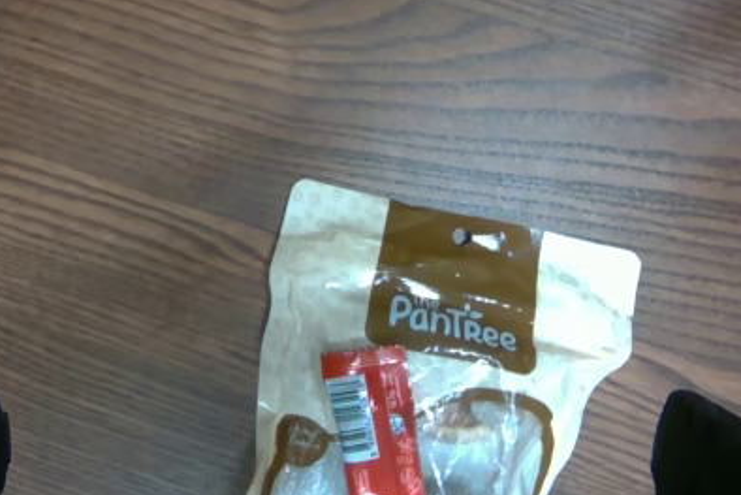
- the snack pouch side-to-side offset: Right: 3.0 in
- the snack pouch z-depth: 10.1 in
